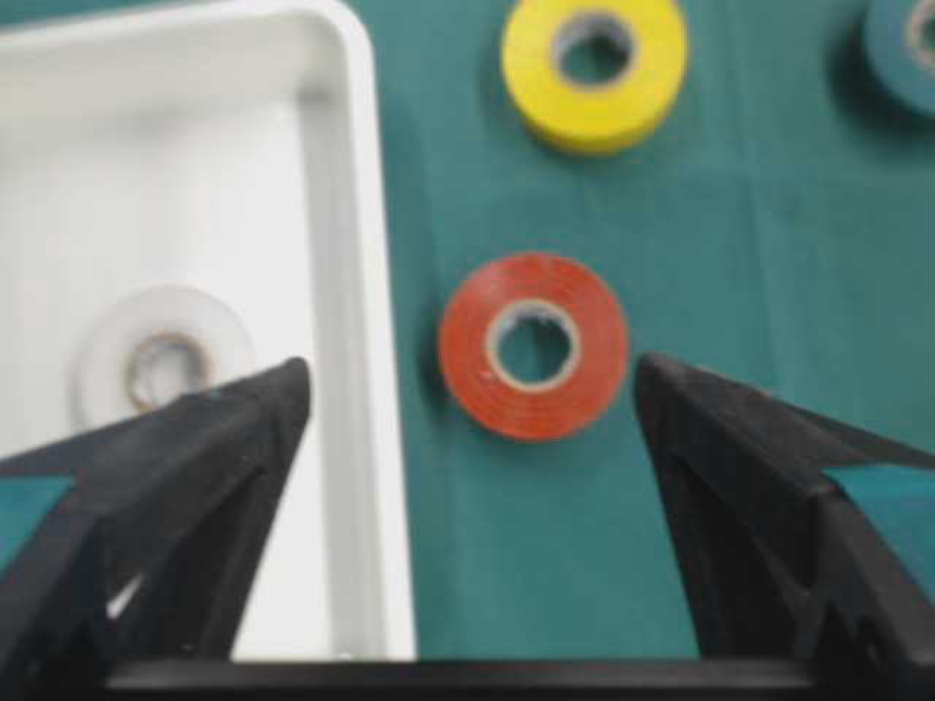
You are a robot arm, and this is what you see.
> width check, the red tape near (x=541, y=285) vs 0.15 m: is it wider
no
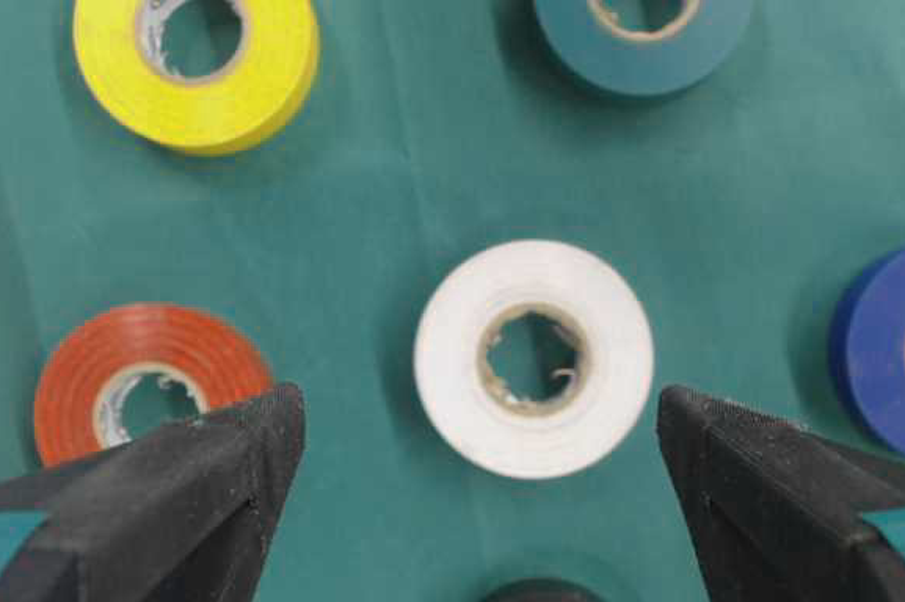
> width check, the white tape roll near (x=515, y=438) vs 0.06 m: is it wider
yes
